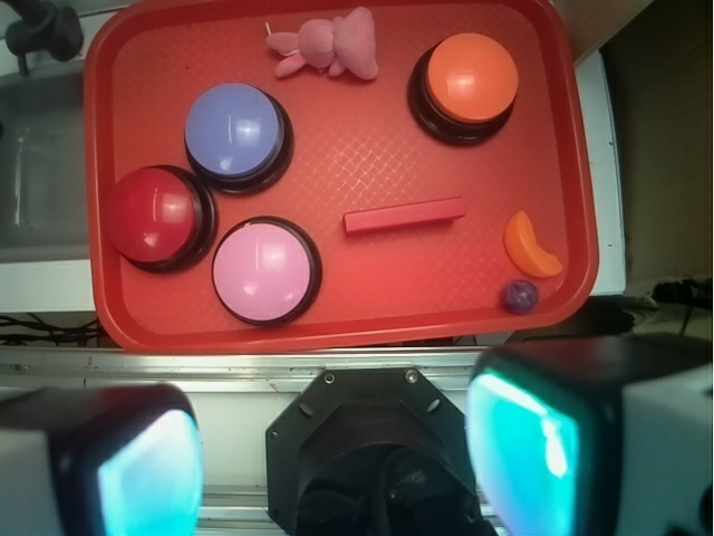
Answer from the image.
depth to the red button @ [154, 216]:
266 mm
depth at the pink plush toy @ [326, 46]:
275 mm
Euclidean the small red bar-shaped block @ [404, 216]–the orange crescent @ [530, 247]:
109 mm
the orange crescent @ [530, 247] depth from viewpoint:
290 mm
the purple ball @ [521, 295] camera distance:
281 mm
